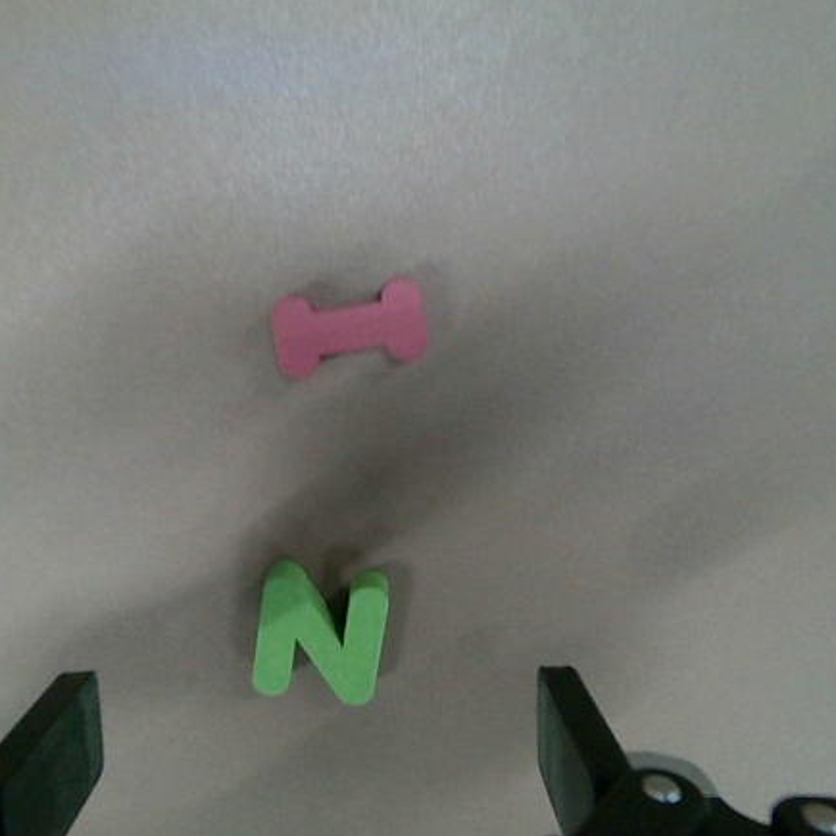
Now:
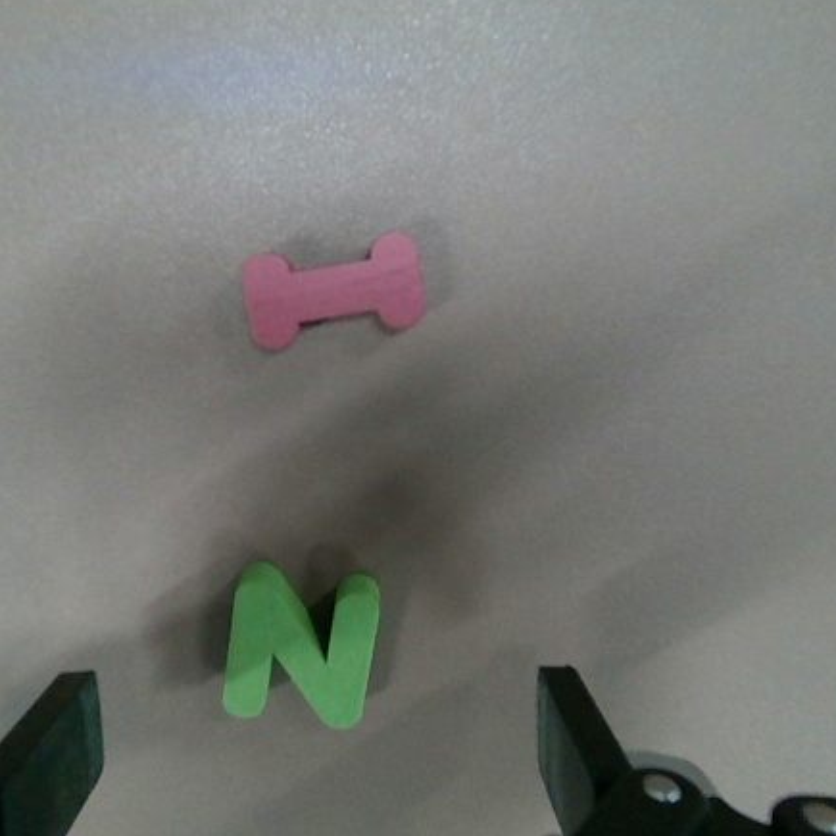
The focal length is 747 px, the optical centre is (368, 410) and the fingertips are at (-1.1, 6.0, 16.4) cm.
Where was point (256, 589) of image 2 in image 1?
[281, 584]
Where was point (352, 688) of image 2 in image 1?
[365, 670]
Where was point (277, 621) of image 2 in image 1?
[300, 612]
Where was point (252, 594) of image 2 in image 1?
[278, 589]
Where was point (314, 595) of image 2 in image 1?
[331, 588]
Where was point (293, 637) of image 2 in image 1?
[313, 625]
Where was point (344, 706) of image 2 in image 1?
[358, 685]
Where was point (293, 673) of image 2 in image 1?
[313, 657]
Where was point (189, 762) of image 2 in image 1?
[219, 734]
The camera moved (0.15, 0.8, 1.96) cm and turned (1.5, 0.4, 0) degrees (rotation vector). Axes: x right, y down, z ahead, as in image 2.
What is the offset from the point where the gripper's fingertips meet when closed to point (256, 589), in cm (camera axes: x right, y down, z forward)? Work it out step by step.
Match in image 1: (281, 584)
Lens distortion: small
Without the rotation = (281, 584) rotated by (-1.5, -0.4, 0) degrees = (275, 605)
Parallax in x = 275 − 256 = 19 px
Pixels from centre = 275 − 368 = -93 px
Depth = (focal length × move right − pixels from centre × move ahead) ÷ parallax = (747 × 0.15 − (-93) × 1.96) ÷ 19 = (112.05 − (-182.28)) ÷ 19 = 294.33 ÷ 19 = 15.5 cm
Right of the camera = (x − centre x) × depth ÷ focal length = (256 − 368) × 15.5 ÷ 747 = -2.3 cm
Down from the camera = (y − centre y) × depth ÷ focal length = (589 − 410) × 15.5 ÷ 747 = 3.7 cm
From the fingertips = (right, down, depth) − fingertips = (-2.3, 3.7, 15.5) − (-1.1, 6.0, 16.4) = (-1.2, -2.3, -0.9) cm
Would closing now pinch that exact spot? no
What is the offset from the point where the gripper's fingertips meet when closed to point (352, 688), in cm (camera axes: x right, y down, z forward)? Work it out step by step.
Match in image 1: (365, 670)
Lens distortion: small
Without the rotation = (365, 670) rotated by (-1.5, -0.4, 0) degrees = (360, 692)
Parallax in x = 360 − 352 = 8 px, too small to triangulate
Estimated depth ≈ 15.3 cm
Right of the camera = (x − centre x) × depth ÷ focal length = (352 − 368) × 15.3 ÷ 747 = -0.3 cm
Down from the camera = (y − centre y) × depth ÷ focal length = (688 − 410) × 15.3 ÷ 747 = 5.7 cm
From the fingertips = (right, down, depth) − fingertips = (-0.3, 5.7, 15.3) − (-1.1, 6.0, 16.4) = (0.8, -0.3, -1.1) cm
Would closing now pinch that exact spot? yes
